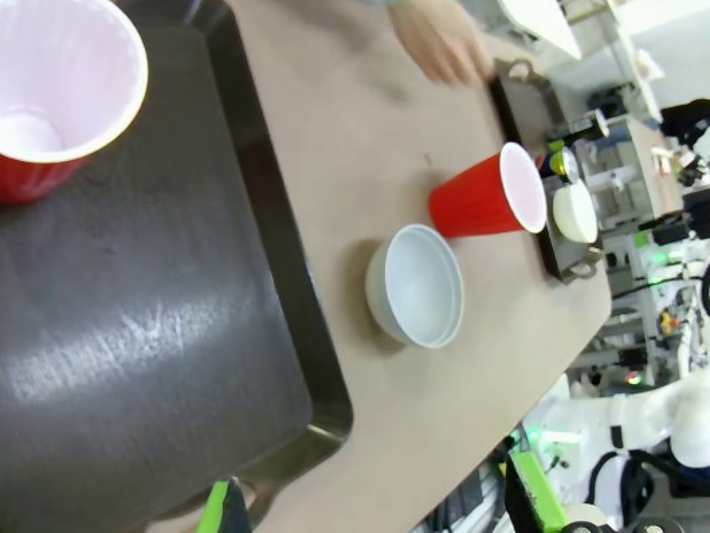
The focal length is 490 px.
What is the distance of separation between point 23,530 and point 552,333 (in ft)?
2.322

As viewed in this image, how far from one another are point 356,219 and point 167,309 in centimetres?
20.8

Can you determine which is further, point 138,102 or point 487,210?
point 487,210

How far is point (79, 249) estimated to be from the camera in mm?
279

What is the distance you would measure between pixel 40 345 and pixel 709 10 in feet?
11.592

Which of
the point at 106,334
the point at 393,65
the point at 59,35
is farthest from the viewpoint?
the point at 393,65

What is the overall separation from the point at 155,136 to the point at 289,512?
0.311m

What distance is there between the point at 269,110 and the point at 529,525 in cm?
39.1

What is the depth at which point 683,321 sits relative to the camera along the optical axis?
2.022 metres

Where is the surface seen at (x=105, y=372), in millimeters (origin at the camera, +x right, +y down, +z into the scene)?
(-157, 65, 275)

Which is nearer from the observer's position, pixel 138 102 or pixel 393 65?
pixel 138 102

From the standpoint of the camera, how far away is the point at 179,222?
33.7cm

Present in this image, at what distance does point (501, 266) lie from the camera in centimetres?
63.0

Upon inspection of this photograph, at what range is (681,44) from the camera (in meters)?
2.573

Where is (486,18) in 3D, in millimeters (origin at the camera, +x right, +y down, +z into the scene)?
(325, -617, 1072)

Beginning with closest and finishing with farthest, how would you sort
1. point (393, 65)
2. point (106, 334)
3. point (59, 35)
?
point (59, 35)
point (106, 334)
point (393, 65)

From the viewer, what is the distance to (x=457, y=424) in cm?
51.0

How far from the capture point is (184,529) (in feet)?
0.937

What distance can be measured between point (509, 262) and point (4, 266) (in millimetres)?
589

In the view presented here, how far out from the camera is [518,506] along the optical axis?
0.111 meters

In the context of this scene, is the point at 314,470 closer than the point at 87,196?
No

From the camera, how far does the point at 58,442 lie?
240 mm

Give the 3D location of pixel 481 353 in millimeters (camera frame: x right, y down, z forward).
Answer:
(151, 103, 563)
